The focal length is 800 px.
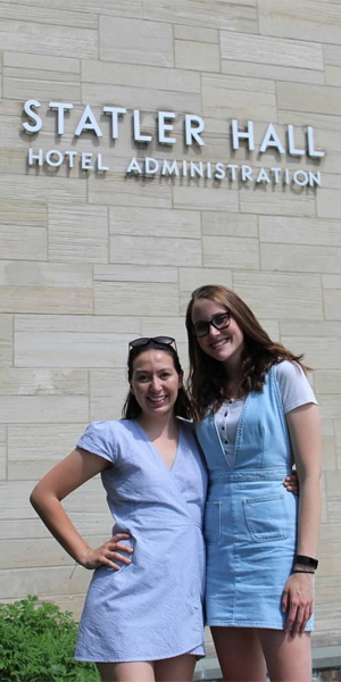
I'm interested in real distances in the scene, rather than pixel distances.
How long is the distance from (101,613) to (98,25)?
14.5 feet

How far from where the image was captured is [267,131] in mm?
5879

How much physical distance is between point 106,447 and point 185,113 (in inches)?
145

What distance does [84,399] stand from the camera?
518cm

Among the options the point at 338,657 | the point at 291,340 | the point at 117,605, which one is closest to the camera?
the point at 117,605

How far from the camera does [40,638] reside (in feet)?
13.2

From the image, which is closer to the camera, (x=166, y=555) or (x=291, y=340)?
(x=166, y=555)

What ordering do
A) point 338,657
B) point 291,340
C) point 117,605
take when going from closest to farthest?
point 117,605 < point 338,657 < point 291,340

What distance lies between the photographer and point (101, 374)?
523 centimetres

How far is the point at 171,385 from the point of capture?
276 cm

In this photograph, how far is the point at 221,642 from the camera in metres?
2.64

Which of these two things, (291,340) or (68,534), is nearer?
(68,534)

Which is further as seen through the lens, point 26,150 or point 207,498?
point 26,150

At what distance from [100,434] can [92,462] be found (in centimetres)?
9

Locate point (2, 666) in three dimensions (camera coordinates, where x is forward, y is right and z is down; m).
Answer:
(3.76, -0.79, 1.54)

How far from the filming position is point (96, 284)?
5.32 m

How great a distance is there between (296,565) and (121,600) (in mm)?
563

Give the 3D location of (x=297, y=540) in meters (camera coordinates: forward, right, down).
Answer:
(2.56, 0.41, 0.64)

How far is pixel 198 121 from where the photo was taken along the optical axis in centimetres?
573

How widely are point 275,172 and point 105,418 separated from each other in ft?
7.26

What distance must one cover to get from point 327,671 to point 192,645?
92.9 inches

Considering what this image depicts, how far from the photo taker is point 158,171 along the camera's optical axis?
220 inches

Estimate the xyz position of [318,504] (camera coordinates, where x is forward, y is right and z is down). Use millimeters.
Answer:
(2572, 479, 527)
